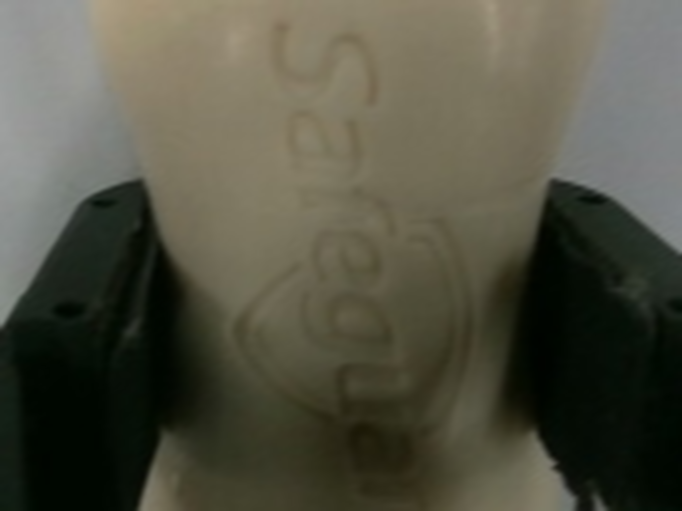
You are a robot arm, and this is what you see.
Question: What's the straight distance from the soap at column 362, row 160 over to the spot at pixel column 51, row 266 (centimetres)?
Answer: 3.1 cm

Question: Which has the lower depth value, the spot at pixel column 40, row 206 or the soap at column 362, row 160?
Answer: the soap at column 362, row 160

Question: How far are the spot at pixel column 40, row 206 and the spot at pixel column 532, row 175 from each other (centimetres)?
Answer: 6.0 cm

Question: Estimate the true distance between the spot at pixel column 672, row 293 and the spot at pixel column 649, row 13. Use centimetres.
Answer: 4.7 cm

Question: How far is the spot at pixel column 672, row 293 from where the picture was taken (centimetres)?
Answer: 7.5 cm

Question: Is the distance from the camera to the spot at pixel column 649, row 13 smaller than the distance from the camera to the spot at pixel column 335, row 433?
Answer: no

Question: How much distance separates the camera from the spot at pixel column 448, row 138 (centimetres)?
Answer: 7.3 cm

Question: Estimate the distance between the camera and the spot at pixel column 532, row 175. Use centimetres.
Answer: 7.8 cm

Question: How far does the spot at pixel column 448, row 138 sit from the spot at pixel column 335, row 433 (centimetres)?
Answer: 3.1 cm

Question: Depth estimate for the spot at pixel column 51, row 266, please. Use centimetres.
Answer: 7.6 cm

